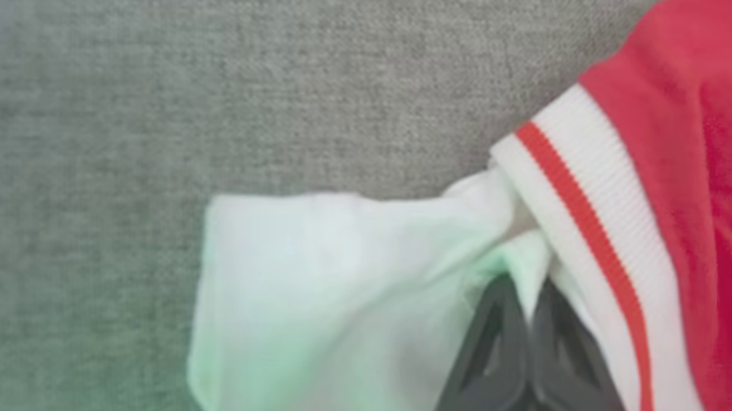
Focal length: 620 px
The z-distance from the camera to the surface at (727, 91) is 11.1 centimeters.
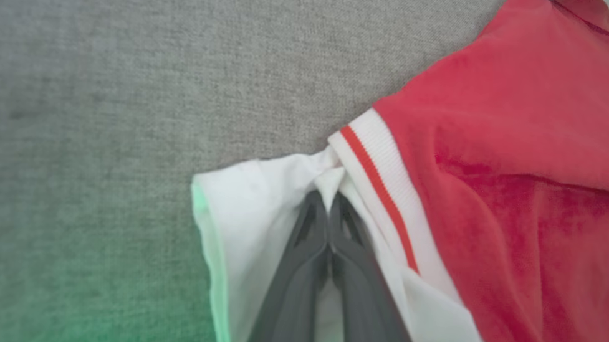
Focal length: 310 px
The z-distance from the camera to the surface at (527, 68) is 14.8 centimeters.
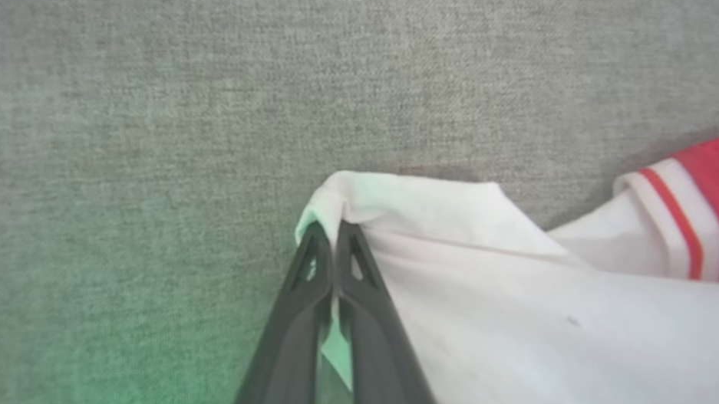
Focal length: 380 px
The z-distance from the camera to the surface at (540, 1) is 10.7 centimeters.
